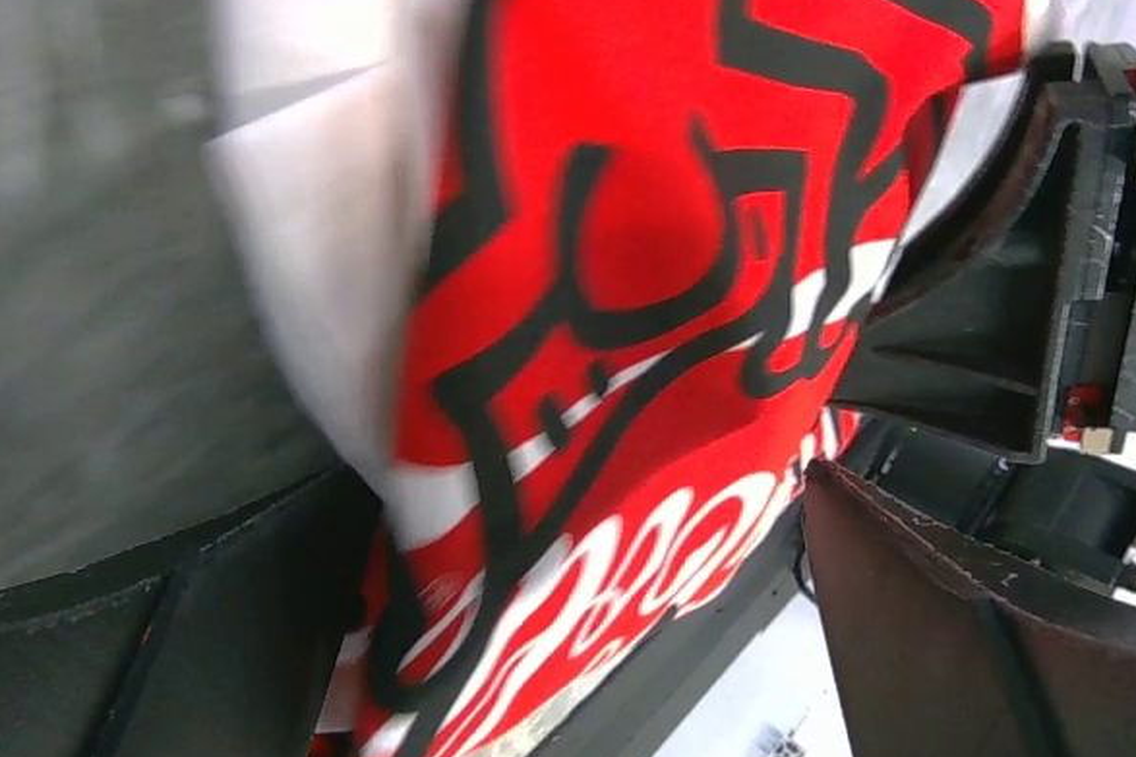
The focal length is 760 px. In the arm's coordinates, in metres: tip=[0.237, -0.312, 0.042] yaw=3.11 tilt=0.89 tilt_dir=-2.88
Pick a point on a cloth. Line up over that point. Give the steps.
Cloth: at (591, 281)
Going straight down, the gripper lands at: (582, 472)
Error right in the image ≈ -0.005 m
Error up in the image ≈ 0.048 m
Image right, in the arm's axes = (cos(yaw), sin(yaw)) = (cos(3.11), sin(3.11)) = (-1.000, 0.032)
Image up, in the arm's axes = (-sin(yaw), cos(yaw)) = (-0.032, -1.000)
Move = error right × image right + error up × image up = -0.005 × (-1.000, 0.032) + 0.048 × (-0.032, -1.000) = (0.003, -0.048) m
Target = tip + move = (0.237, -0.312) + (0.003, -0.048) = (0.240, -0.360) m
Length of the move = √(0.003² + (-0.048)²) = 0.048 m
Lined up before moving (within 0.02 m)? 0.048 ≥ 0.02, so no
